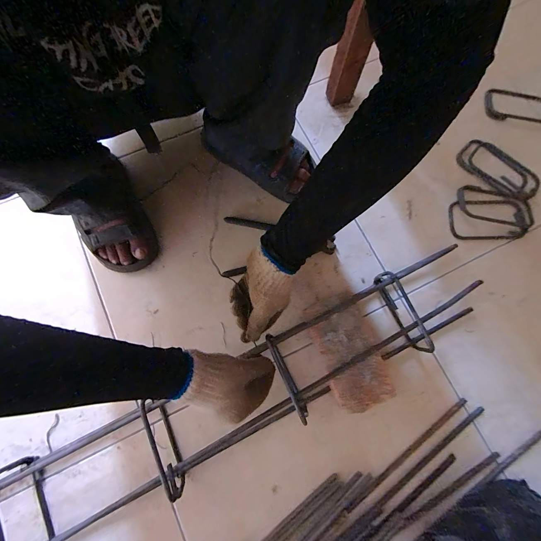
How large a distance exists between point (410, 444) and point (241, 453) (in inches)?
11.01

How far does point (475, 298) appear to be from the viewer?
488 mm

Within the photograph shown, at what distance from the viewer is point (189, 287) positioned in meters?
0.50

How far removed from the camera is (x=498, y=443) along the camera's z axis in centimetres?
44.4

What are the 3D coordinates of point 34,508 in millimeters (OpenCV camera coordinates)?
(-374, 377, 423)

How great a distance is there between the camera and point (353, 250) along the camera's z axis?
0.52m

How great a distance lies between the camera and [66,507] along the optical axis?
0.41 m

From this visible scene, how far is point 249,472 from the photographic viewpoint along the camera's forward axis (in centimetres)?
42.7

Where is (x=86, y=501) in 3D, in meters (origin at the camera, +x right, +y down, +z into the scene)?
(-0.281, 0.353, 0.408)

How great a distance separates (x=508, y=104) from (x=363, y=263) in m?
0.54

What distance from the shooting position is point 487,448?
0.44m

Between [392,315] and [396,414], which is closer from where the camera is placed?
[396,414]

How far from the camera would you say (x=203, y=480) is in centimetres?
42.2

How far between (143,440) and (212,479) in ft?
0.41

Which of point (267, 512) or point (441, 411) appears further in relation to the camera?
point (441, 411)

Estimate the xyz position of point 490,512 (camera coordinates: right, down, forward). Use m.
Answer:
(0.330, 0.362, 0.400)

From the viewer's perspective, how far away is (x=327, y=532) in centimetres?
40.3

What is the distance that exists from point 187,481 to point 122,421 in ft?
0.47

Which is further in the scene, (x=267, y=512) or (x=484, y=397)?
(x=484, y=397)

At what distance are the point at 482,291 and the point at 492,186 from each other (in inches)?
8.43

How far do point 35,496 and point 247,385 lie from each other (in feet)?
1.35
